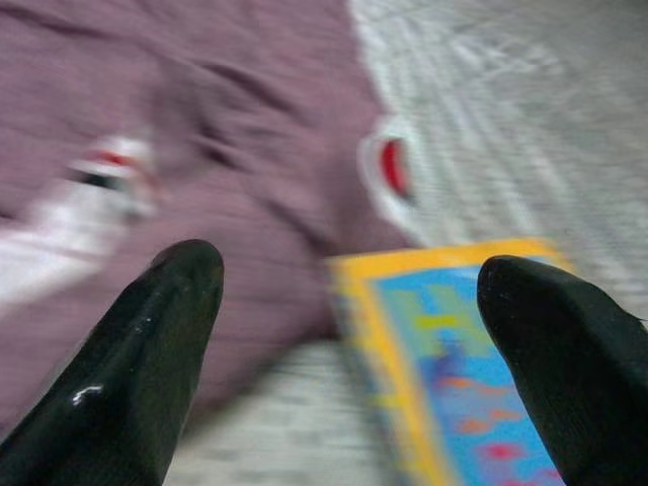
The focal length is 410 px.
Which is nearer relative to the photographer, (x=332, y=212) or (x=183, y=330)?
(x=183, y=330)

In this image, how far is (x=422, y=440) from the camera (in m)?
0.176

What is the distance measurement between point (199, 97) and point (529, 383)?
6.49 inches

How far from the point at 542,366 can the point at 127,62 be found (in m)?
0.353

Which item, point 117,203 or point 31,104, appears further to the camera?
point 31,104

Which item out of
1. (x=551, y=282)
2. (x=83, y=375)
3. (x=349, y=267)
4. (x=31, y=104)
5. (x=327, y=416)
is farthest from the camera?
(x=31, y=104)

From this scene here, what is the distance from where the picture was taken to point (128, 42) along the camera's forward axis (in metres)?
0.339

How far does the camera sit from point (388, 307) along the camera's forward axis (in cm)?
21.1

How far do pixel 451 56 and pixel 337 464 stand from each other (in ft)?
1.749

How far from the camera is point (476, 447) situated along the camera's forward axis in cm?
17.9

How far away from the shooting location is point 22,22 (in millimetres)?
325

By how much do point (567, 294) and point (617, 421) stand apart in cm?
2.1

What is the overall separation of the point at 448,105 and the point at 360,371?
33.9 centimetres

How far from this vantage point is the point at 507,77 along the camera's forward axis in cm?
53.7

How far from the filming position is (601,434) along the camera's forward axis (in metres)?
0.062

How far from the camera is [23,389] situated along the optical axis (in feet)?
0.376

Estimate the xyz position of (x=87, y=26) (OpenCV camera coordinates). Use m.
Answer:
(-0.206, -0.184, 0.344)

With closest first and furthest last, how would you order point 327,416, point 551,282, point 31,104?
point 551,282 < point 327,416 < point 31,104

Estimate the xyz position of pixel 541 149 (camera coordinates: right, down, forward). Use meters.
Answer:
(0.218, -0.098, 0.421)

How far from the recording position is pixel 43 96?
269 millimetres

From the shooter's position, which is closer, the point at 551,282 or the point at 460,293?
the point at 551,282

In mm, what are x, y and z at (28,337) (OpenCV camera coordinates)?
(-90, 28, 121)

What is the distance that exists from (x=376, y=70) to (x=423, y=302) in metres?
0.330
